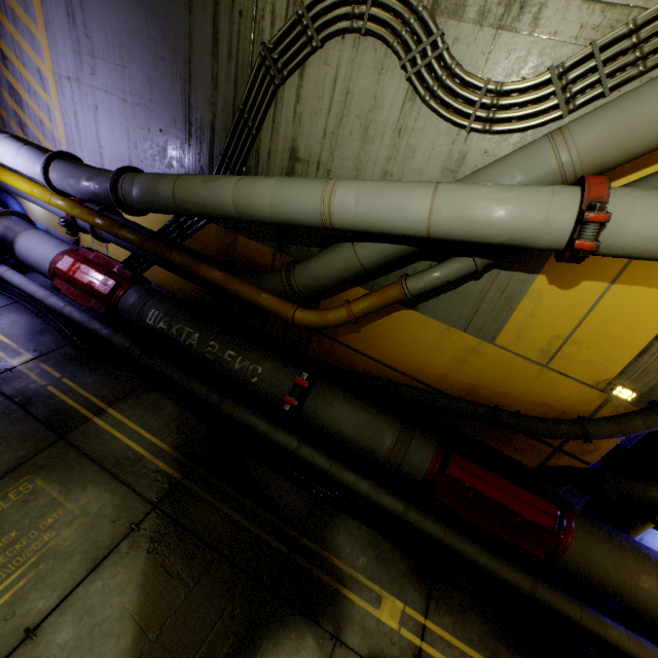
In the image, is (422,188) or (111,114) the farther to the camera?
(111,114)

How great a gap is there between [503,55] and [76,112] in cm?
658

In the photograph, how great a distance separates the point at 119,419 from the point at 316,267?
10.7ft

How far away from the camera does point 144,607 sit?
293 centimetres

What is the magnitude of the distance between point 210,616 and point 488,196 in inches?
172

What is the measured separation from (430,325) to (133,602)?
14.2 ft

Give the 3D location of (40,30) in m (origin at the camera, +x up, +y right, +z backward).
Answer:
(4.74, -4.58, -5.22)

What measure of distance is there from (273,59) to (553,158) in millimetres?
3282

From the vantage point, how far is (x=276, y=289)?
449cm

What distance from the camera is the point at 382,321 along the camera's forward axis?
15.9 feet

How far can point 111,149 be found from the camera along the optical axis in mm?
5652

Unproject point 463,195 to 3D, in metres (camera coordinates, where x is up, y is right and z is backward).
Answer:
(1.09, 1.10, -2.70)

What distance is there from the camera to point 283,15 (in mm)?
3715

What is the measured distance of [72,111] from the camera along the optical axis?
5664 mm

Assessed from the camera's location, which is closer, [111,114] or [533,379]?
[533,379]

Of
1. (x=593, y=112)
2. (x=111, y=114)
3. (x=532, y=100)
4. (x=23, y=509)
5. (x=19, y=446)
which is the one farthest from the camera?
(x=111, y=114)

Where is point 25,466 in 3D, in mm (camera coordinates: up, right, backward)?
(-1508, -3338, -3615)

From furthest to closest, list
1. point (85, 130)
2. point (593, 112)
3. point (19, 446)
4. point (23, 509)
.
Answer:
point (85, 130), point (19, 446), point (23, 509), point (593, 112)

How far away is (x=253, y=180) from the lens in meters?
3.53

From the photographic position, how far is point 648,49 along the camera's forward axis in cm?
265

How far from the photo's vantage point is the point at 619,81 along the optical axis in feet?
9.16

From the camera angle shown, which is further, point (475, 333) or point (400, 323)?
point (400, 323)

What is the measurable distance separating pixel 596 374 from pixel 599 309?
0.83m
